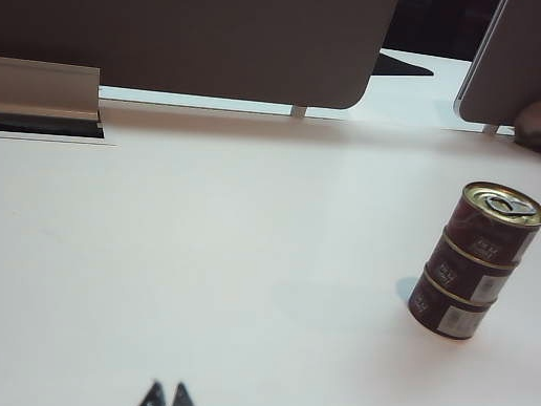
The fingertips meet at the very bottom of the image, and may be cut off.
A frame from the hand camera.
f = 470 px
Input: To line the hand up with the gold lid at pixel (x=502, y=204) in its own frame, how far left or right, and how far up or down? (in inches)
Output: Shift 8.1 in to the right and 3.0 in down.
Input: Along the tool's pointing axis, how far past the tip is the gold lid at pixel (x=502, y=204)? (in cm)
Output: Something like 23.0 cm.
